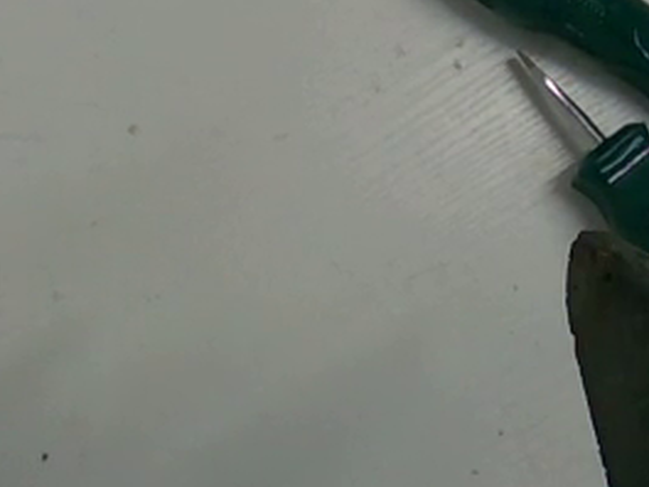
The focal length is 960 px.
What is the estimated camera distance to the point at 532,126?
11.23 inches

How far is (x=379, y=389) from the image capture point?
0.938 feet

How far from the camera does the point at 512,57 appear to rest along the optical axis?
286 millimetres

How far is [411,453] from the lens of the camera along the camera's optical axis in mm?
285

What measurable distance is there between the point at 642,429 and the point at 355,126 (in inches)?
7.11

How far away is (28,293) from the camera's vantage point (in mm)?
291

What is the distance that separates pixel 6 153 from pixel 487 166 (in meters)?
0.15

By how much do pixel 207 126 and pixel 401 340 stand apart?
86 mm

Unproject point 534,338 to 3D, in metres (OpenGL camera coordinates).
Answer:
(0.061, -0.027, -0.284)

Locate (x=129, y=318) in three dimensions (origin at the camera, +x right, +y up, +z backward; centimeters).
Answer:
(-5.8, -2.2, -28.9)

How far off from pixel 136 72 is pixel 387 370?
0.384 ft

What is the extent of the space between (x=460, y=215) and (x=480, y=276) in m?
0.02

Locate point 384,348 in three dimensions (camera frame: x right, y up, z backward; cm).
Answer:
(1.8, -3.0, -28.6)

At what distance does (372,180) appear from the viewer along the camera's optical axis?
0.942ft

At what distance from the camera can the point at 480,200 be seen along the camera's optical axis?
0.29 metres

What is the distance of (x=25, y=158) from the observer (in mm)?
292

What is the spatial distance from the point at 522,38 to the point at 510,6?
2.2cm

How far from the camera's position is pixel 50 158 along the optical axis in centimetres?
29.1
